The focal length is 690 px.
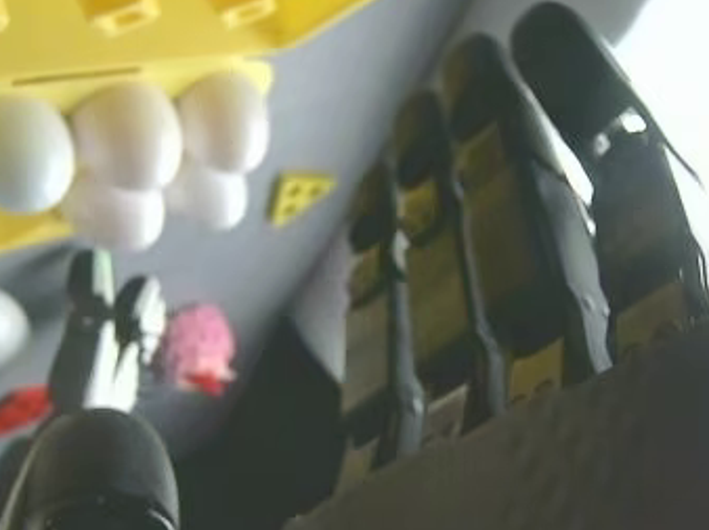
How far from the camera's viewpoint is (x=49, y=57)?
252 millimetres

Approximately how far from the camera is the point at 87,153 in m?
0.279

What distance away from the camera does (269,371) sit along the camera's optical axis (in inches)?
30.63

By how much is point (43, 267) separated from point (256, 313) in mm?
265

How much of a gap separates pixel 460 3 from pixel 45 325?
1.087 ft

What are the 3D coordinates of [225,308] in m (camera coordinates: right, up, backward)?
(-0.109, -0.038, -0.595)

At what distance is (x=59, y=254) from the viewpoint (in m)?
0.401

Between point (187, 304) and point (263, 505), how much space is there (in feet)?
1.432

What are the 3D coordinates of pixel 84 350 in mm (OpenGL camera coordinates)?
(-147, -48, -390)

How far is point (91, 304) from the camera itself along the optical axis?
395 millimetres

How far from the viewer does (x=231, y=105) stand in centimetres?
30.5

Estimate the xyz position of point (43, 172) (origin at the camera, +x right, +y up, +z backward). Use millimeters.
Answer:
(-108, 32, -254)

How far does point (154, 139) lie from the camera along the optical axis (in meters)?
0.279

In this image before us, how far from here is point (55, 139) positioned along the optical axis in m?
0.257

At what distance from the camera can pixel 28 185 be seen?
0.824 ft
